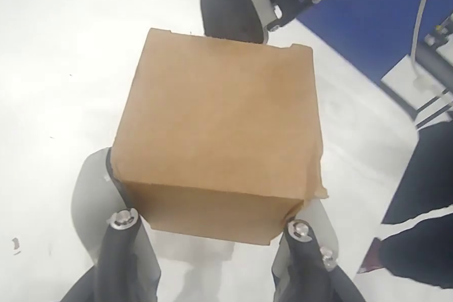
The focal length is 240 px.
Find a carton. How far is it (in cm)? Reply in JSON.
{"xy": [222, 120], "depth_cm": 8.9}
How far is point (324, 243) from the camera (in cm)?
9.1
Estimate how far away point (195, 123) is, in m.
0.089
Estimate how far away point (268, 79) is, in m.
0.095
